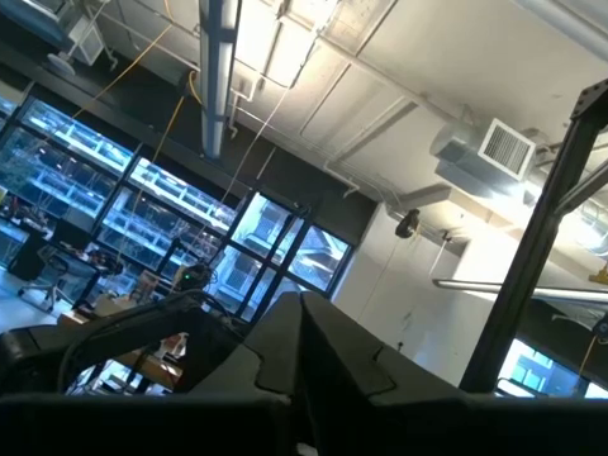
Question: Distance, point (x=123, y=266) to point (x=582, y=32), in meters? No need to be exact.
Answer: 4.1 meters

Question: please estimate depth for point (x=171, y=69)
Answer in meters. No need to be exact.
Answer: 4.2 meters

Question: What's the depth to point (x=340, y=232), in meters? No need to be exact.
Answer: 4.7 meters

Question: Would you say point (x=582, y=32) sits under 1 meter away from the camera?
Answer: no

